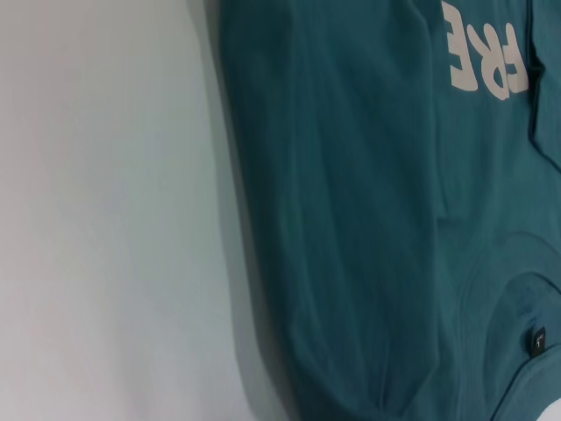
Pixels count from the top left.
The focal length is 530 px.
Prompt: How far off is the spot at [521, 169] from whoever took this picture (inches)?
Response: approximately 13.3 in

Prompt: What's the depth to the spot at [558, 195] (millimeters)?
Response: approximately 365 mm

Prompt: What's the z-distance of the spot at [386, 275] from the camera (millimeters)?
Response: approximately 214 mm

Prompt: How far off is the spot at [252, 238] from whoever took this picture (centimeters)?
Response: approximately 19.0 cm

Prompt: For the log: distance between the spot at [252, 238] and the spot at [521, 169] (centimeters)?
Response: approximately 22.2 cm

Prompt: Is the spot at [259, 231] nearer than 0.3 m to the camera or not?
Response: yes

